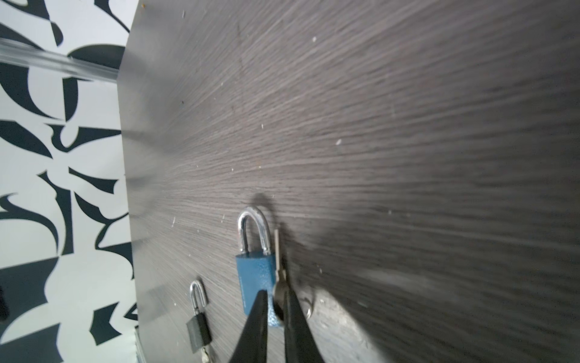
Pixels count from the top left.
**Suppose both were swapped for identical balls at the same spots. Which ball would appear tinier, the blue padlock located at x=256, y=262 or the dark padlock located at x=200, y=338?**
the dark padlock

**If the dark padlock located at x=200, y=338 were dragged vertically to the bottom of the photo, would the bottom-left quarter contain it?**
yes

